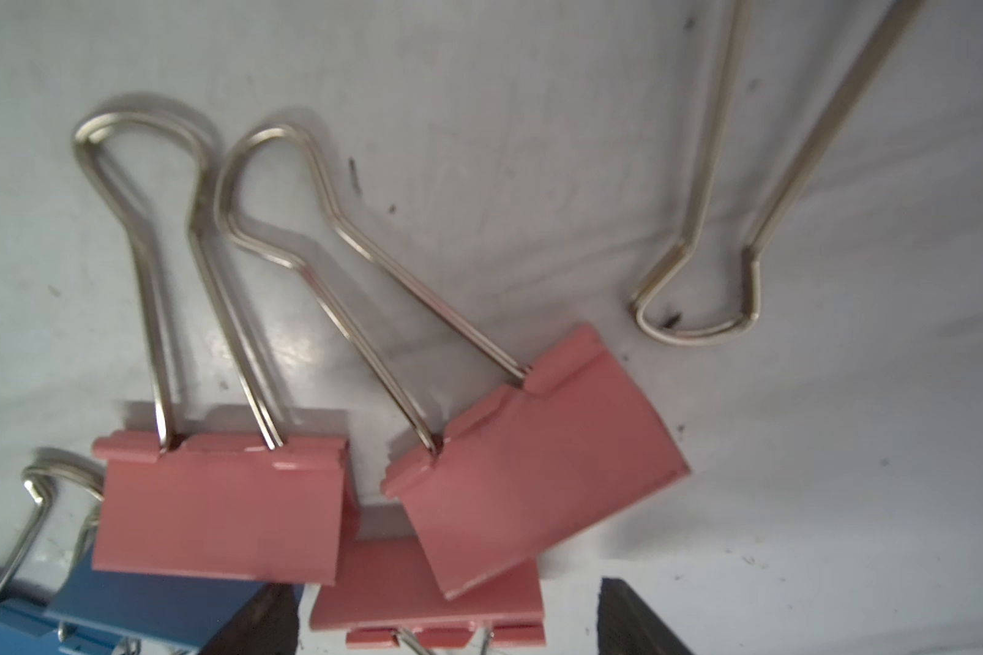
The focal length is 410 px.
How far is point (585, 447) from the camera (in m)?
0.07
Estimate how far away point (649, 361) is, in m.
0.07
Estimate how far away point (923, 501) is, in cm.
8.6
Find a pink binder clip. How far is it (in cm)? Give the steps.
Position in the image: (385, 603)
Edges: (317, 597), (545, 640)
Size in pixels = √((545 − 317)² + (640 − 597)²) = 232 px
Real size ≈ 5.2 cm
Distance from the camera = focal length × real size / size in pixels = 410 × 5.2 / 232 = 9.2 cm
